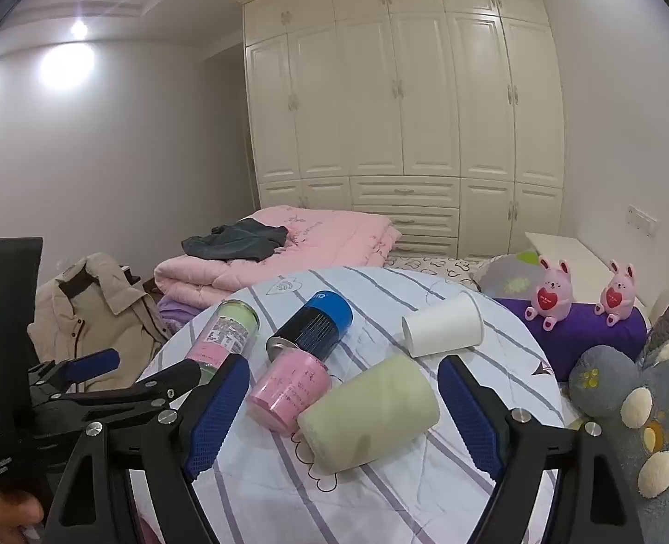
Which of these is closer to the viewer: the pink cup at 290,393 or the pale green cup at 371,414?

the pale green cup

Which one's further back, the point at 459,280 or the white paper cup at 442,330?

Looks like the point at 459,280.

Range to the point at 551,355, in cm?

52.0 cm from the camera.

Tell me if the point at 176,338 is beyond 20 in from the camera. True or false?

False.

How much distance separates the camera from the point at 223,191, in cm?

It's 322.0 cm away.

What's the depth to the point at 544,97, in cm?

About 123.3 cm.

